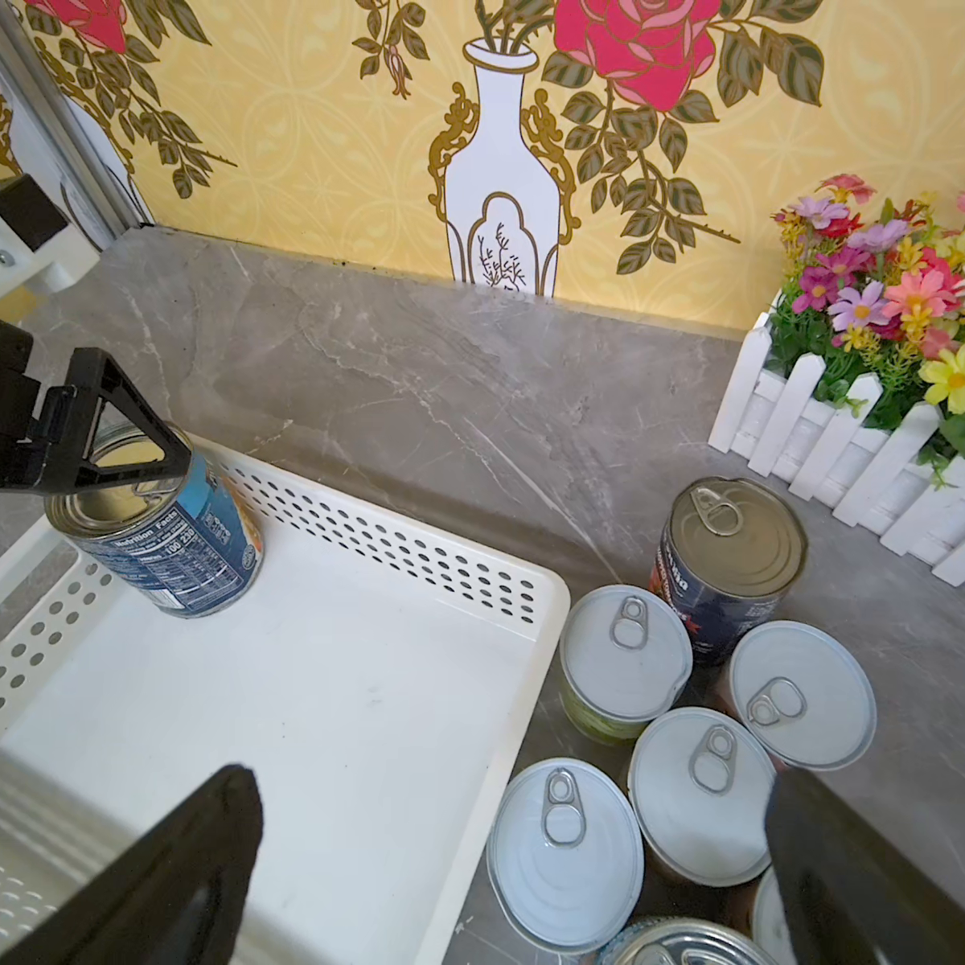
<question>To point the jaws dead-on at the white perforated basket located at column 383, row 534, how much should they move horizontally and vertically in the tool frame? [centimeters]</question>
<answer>left 8.2 centimeters, down 9.9 centimeters</answer>
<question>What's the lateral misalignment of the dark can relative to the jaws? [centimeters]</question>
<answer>right 12.4 centimeters</answer>
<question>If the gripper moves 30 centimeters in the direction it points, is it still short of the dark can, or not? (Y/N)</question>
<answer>N</answer>
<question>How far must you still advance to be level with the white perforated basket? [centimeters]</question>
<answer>approximately 24.6 centimeters</answer>
